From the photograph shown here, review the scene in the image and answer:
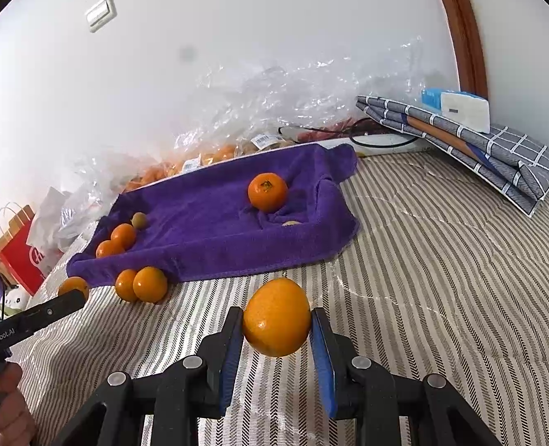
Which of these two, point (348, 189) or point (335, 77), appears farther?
point (335, 77)

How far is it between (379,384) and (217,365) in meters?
0.053

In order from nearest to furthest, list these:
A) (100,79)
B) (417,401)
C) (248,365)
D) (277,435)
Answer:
(417,401) < (277,435) < (248,365) < (100,79)

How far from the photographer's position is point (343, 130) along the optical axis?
38.4 centimetres

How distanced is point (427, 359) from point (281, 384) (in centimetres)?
8.8

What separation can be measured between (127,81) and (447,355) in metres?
0.725

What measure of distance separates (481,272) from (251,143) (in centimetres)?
39.7

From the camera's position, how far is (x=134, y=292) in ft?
0.681

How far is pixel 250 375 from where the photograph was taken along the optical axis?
0.135 meters

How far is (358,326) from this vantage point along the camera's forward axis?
0.146 m

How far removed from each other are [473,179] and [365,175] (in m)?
0.150

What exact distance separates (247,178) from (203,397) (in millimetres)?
337

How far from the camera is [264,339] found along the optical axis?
3.91 inches

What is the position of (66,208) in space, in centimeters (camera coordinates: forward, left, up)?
(37.3, 40.7, 4.2)

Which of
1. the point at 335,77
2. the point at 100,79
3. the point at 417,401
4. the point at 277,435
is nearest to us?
the point at 417,401

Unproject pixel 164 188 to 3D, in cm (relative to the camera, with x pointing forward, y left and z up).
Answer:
(41.5, 19.2, 6.4)

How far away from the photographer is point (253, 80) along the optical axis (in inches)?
18.62

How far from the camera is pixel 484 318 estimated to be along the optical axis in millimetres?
116

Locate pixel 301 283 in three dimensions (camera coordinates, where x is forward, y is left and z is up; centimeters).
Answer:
(19.3, -2.1, -4.7)

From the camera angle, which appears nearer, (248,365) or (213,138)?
(248,365)

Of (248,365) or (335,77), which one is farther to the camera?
(335,77)

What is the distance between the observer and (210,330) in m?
0.174

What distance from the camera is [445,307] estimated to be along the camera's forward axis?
135mm
